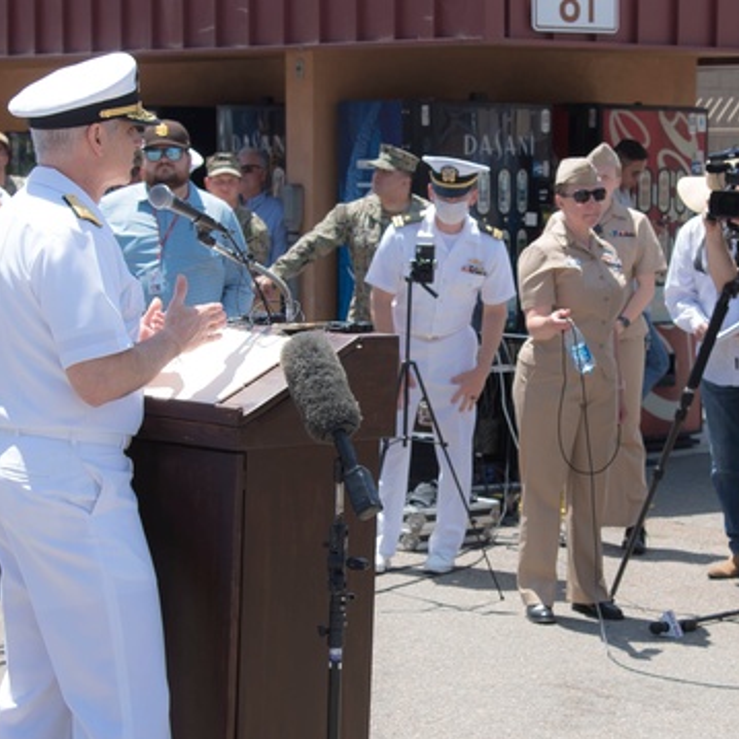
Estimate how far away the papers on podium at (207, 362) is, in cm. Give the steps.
Edge pixels: (161, 399), (276, 333)
Physical span ≈ 31.4 cm
Span in the image = sqrt((276 - 161)^2 + (399 - 333)^2) = 133 px
Focal length ≈ 2030 px
Depth = focal length * physical span / span in the image = 2030 * 31.4 / 133 = 479.3 cm
